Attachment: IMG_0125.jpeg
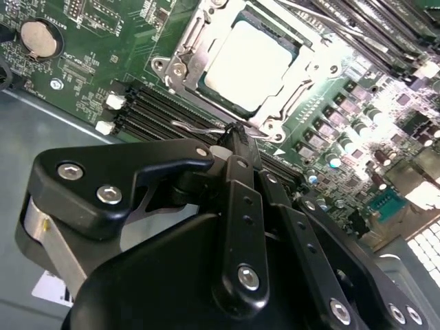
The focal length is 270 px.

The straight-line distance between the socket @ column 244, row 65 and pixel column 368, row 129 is 4in.
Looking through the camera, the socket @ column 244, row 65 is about 6in away.
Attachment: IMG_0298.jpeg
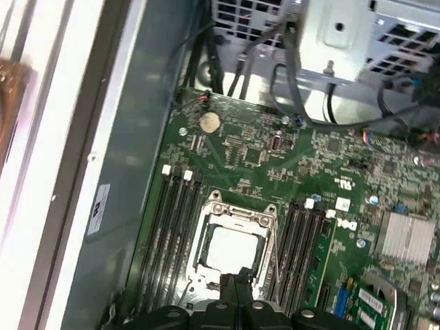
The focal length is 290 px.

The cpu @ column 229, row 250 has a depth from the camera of 11in.
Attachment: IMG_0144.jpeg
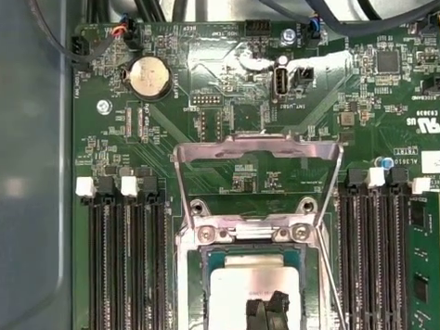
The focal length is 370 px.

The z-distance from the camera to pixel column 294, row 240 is 7in.
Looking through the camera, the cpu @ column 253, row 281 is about 7in away.
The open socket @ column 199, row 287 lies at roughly 7in from the camera.
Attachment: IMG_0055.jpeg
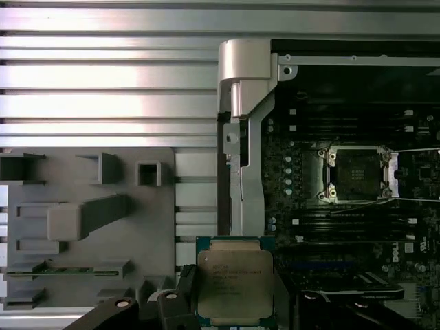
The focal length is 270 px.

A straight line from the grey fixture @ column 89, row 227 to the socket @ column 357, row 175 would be 12in long.
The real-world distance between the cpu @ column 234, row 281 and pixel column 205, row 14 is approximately 14in.
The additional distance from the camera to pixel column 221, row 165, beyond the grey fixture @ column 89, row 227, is 4in.
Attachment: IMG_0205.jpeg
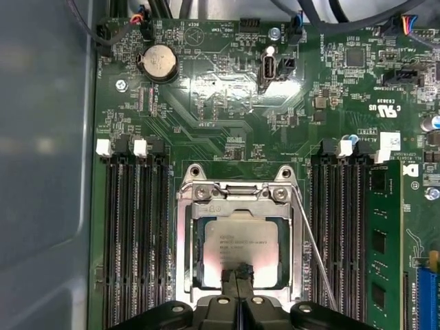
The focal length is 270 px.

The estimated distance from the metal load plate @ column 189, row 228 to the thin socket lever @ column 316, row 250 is 3in.
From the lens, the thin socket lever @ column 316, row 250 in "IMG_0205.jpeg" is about 7in away.
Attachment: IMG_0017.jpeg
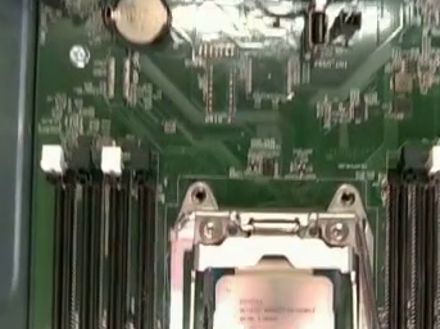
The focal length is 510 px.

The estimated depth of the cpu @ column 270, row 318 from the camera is 7in.
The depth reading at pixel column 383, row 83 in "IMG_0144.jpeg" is 7in.
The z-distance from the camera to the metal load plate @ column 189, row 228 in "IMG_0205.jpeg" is 6in.
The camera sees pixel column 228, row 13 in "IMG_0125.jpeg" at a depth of 6in.
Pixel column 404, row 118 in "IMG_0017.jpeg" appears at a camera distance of 8in.
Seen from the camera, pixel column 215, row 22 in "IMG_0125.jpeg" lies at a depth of 6in.
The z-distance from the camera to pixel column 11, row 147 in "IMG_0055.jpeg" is 14in.
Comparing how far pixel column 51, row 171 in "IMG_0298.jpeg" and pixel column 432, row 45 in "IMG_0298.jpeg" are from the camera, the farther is pixel column 51, row 171 in "IMG_0298.jpeg".
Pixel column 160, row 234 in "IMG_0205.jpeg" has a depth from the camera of 6in.
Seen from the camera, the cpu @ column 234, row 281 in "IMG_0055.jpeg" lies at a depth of 6in.
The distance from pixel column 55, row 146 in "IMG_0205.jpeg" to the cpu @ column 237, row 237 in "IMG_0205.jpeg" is 4in.
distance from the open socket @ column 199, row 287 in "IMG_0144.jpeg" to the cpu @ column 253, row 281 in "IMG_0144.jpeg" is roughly 1in
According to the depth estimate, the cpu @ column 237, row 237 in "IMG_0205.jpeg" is 6in from the camera.
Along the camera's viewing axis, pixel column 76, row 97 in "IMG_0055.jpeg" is 14in out.
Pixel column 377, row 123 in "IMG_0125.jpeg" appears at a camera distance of 7in.
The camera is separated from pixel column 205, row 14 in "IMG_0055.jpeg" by 15in.
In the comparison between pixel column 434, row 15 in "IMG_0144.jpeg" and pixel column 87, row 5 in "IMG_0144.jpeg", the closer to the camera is pixel column 434, row 15 in "IMG_0144.jpeg".
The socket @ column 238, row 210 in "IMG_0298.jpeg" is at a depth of 11in.
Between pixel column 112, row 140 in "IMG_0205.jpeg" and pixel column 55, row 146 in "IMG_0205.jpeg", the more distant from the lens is pixel column 112, row 140 in "IMG_0205.jpeg".
